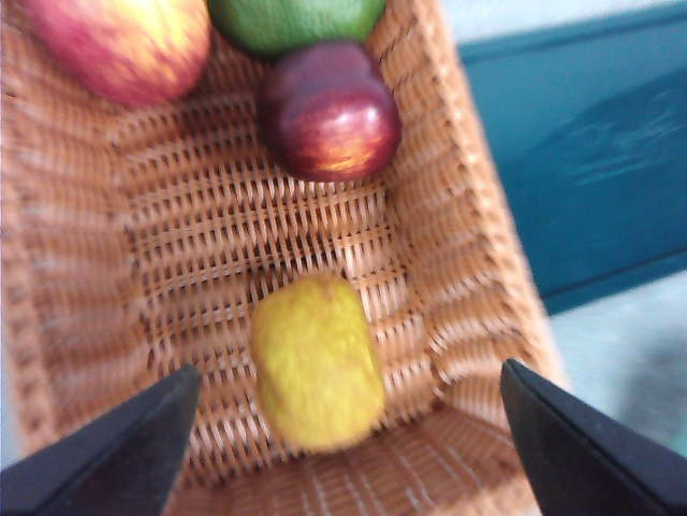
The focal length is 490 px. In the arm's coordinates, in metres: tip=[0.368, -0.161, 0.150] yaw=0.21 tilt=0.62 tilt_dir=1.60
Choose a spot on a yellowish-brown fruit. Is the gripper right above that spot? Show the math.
Yellowish-brown fruit: pixel (317, 364)
Spot straight below the gripper: (332, 379)
Offset right in the picture: about -0.006 m
Offset up in the picture: about 0.005 m
Picture right, in the arm's axes = (cos(yaw), sin(yaw)) = (cos(0.21), sin(0.21)) = (0.978, 0.208)
Picture up, in the arm's axes = (-sin(yaw), cos(yaw)) = (-0.208, 0.978)
Move = offset right * picture right + offset up * picture up = -0.006 * (0.978, 0.208) + 0.005 * (-0.208, 0.978) = (-0.007, 0.004) m
Goal = tip + move = (0.368, -0.161) + (-0.007, 0.004) = (0.361, -0.157) m
Length of the move = sqrt((-0.007)^2 + 0.004^2) = 0.008 m
Lined up (within 0.02 m)? 0.008 < 0.02, so yes
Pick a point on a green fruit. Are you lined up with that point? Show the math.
Green fruit: pixel (295, 19)
Spot straight below the gripper: (332, 379)
Offset right in the picture: about -0.017 m
Offset up in the picture: about 0.157 m
Picture right, in the arm's axes = (cos(yaw), sin(yaw)) = (cos(0.21), sin(0.21)) = (0.978, 0.208)
Picture up, in the arm's axes = (-sin(yaw), cos(yaw)) = (-0.208, 0.978)
Move = offset right * picture right + offset up * picture up = -0.017 * (0.978, 0.208) + 0.157 * (-0.208, 0.978) = (-0.049, 0.150) m
Goal = tip + move = (0.368, -0.161) + (-0.049, 0.150) = (0.319, -0.011) m
Length of the move = sqrt((-0.049)^2 + 0.150^2) = 0.158 m
Lined up (within 0.02 m)? 0.158 >= 0.02, so no
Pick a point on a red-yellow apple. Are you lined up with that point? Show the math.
Red-yellow apple: pixel (119, 44)
Spot straight below the gripper: (332, 379)
Offset right in the picture: about -0.086 m
Offset up in the picture: about 0.130 m
Picture right, in the arm's axes = (cos(yaw), sin(yaw)) = (cos(0.21), sin(0.21)) = (0.978, 0.208)
Picture up, in the arm's axes = (-sin(yaw), cos(yaw)) = (-0.208, 0.978)
Move = offset right * picture right + offset up * picture up = -0.086 * (0.978, 0.208) + 0.130 * (-0.208, 0.978) = (-0.111, 0.109) m
Goal = tip + move = (0.368, -0.161) + (-0.111, 0.109) = (0.257, -0.052) m
Length of the move = sqrt((-0.111)^2 + 0.109^2) = 0.156 m
Lined up (within 0.02 m)? 0.156 >= 0.02, so no
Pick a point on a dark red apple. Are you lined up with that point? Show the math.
Dark red apple: pixel (331, 111)
Spot straight below the gripper: (332, 379)
Offset right in the picture: about -0.002 m
Offset up in the picture: about 0.108 m
Picture right, in the arm's axes = (cos(yaw), sin(yaw)) = (cos(0.21), sin(0.21)) = (0.978, 0.208)
Picture up, in the arm's axes = (-sin(yaw), cos(yaw)) = (-0.208, 0.978)
Move = offset right * picture right + offset up * picture up = -0.002 * (0.978, 0.208) + 0.108 * (-0.208, 0.978) = (-0.024, 0.105) m
Goal = tip + move = (0.368, -0.161) + (-0.024, 0.105) = (0.344, -0.056) m
Length of the move = sqrt((-0.024)^2 + 0.105^2) = 0.108 m
Lined up (within 0.02 m)? 0.108 >= 0.02, so no
